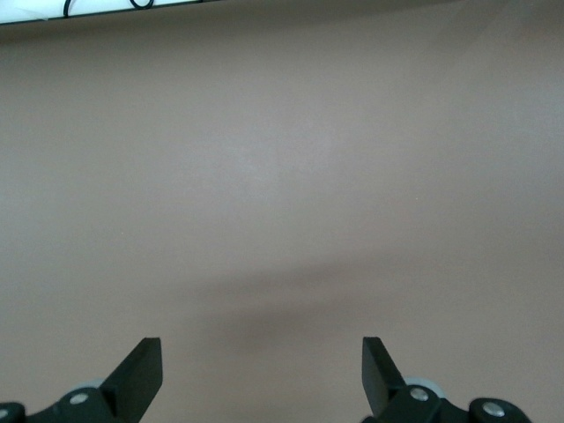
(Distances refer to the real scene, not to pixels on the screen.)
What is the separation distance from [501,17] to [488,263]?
1.314ft

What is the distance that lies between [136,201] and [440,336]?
55.3 cm

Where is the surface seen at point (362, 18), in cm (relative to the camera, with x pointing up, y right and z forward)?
(32.0, 12.6, 54.9)

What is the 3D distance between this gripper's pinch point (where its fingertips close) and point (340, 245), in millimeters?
411

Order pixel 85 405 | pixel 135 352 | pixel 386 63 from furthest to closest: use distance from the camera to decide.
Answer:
pixel 386 63 → pixel 135 352 → pixel 85 405

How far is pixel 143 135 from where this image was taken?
55.5 centimetres

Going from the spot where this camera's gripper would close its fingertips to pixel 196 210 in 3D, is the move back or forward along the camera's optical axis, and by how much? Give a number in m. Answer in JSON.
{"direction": "forward", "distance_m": 0.396}

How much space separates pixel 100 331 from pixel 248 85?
1.662 ft

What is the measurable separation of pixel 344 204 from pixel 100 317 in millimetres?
473

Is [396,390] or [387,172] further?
[387,172]

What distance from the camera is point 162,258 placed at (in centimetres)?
56.4

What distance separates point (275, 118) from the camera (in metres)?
0.55

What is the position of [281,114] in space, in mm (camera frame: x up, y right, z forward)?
(164, -5, 554)

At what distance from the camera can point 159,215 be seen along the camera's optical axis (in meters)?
0.56

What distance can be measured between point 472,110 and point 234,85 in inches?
15.33

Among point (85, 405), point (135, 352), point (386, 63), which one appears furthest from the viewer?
point (386, 63)

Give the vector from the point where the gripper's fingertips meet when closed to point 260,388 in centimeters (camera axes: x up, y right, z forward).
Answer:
(-23.3, -3.1, 41.6)

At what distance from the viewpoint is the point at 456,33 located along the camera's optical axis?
54.9 centimetres

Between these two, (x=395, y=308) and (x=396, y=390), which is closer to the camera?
(x=396, y=390)

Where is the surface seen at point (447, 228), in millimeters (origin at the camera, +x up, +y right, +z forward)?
(-22, 268, 561)

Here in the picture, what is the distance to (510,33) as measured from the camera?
0.55 metres

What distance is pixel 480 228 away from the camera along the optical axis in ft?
1.84

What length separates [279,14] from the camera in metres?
0.55

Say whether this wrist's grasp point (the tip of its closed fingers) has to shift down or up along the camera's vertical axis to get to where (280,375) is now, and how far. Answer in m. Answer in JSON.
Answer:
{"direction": "down", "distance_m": 0.210}

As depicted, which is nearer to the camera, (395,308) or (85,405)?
(85,405)

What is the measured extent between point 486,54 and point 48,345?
919 millimetres

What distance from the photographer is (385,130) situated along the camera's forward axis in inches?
21.82
